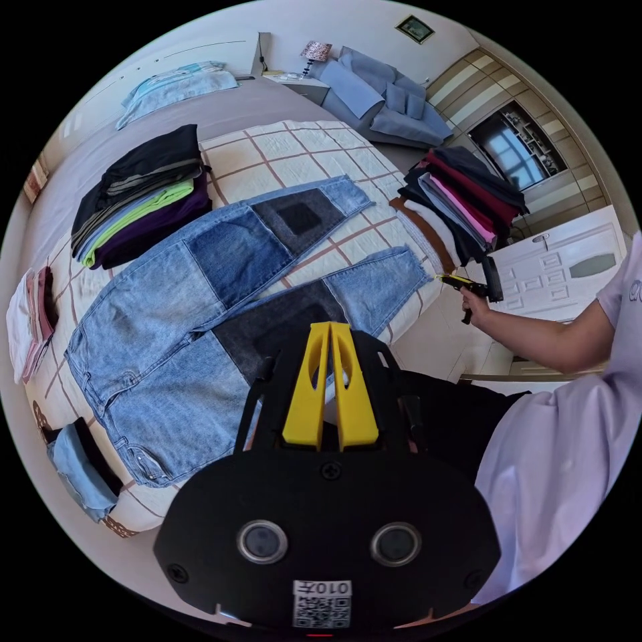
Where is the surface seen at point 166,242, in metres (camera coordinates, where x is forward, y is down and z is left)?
(0.341, -0.209, 0.389)

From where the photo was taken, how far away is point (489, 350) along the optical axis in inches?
74.94

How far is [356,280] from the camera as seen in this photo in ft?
1.656

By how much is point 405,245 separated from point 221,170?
690 millimetres

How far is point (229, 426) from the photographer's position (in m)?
0.335

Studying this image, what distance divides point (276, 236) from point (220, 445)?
1.704 ft

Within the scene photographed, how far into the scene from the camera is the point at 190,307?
1.159 ft

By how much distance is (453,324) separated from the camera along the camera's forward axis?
1.608 meters

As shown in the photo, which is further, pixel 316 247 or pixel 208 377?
pixel 316 247

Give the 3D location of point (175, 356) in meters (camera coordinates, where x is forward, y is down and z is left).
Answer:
(0.311, 0.061, 0.302)

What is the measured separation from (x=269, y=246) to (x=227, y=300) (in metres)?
0.170

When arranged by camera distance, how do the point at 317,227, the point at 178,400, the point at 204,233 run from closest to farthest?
1. the point at 178,400
2. the point at 204,233
3. the point at 317,227

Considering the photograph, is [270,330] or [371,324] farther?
[371,324]

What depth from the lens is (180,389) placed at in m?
0.312

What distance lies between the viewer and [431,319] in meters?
1.486

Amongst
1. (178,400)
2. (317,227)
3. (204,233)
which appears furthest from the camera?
(317,227)

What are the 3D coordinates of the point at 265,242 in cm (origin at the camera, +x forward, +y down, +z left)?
(43.1, -21.0, 14.5)

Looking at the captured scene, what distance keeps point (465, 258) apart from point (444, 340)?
1.223m

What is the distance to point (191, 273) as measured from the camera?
36.3 centimetres

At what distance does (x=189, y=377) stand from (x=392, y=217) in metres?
0.819

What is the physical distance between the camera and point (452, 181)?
374mm

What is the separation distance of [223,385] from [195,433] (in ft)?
0.450

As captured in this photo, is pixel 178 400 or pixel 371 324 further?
pixel 371 324
